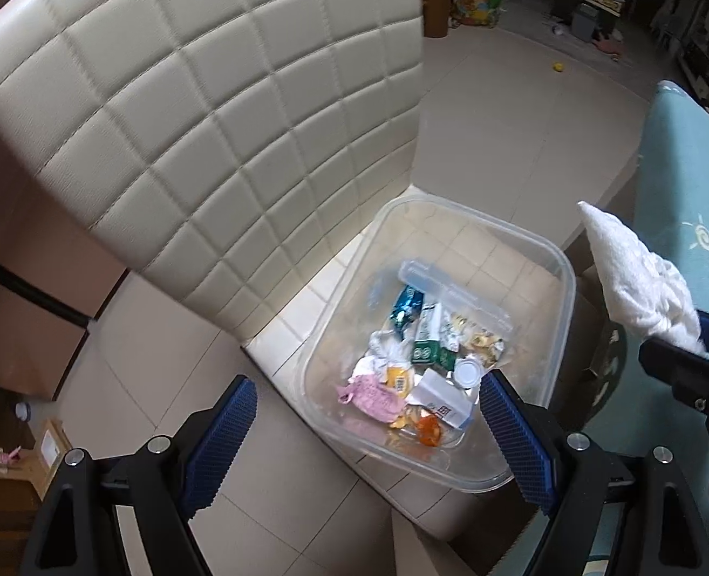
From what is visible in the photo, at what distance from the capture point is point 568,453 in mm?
63

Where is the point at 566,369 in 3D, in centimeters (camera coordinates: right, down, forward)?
(32.3, 12.6, 42.2)

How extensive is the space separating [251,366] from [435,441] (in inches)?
26.68

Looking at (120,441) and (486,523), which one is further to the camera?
(120,441)

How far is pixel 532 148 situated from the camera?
116.9 centimetres

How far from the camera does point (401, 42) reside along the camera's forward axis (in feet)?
0.921

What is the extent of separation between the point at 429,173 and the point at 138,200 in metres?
1.100

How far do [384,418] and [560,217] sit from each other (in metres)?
1.057

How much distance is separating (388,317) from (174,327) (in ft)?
2.800

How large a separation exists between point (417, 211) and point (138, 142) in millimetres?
289

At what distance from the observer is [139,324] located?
101.2cm

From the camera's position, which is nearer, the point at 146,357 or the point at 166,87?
the point at 166,87

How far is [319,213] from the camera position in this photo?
1.335 ft

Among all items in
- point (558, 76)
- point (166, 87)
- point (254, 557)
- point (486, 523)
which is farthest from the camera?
point (558, 76)

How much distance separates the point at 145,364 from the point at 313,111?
1040 mm

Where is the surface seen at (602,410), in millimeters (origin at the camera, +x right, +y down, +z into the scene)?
(173, 87, 172)

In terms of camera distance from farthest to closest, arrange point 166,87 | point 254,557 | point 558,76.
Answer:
point 558,76 → point 254,557 → point 166,87

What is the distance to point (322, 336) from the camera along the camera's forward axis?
30.1 cm

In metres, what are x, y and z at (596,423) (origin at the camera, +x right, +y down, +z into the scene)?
(0.166, 0.095, 0.170)

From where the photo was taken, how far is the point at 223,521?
0.745 m

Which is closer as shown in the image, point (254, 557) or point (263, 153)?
point (263, 153)

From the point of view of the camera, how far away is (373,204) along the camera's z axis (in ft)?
1.641

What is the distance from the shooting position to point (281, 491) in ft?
2.553
